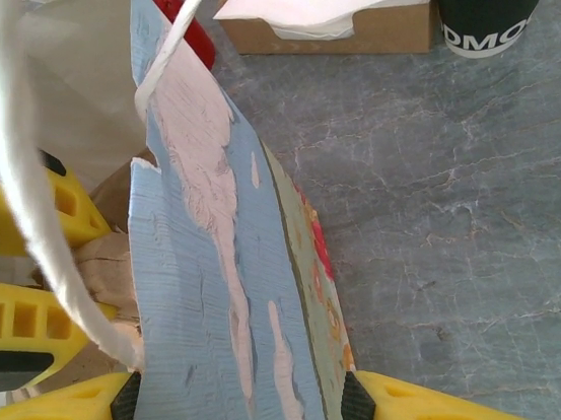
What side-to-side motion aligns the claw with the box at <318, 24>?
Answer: That's 7.1 cm right.
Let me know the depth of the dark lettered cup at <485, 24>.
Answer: 29.8 cm.
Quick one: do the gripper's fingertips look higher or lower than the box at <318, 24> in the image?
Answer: The gripper's fingertips are lower in the image.
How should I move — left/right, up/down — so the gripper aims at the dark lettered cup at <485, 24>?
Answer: Go 18.5 cm right and 8.9 cm up.
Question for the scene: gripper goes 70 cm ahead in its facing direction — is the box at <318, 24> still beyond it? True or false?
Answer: false
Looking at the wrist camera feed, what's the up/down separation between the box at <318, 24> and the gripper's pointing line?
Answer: 9.2 cm up.
